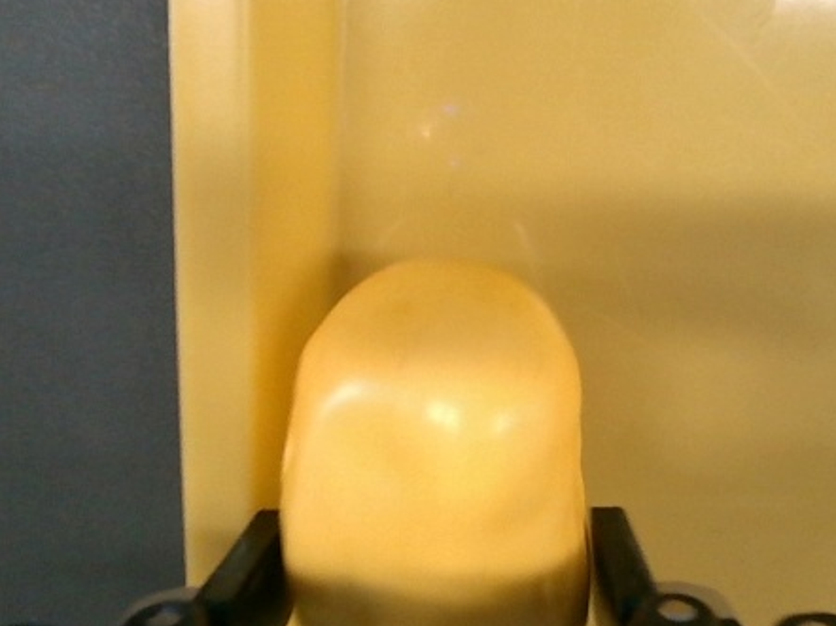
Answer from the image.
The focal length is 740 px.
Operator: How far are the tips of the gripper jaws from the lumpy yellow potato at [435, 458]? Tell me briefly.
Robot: Roughly 0.059 m.
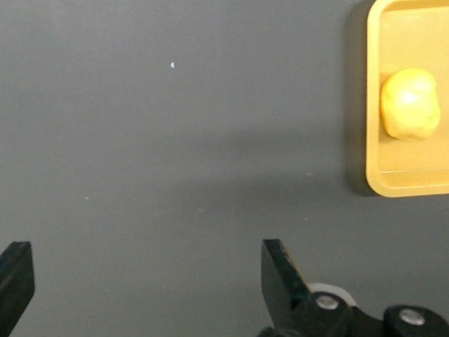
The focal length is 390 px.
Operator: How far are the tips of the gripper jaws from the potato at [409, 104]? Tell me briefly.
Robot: Roughly 0.426 m.
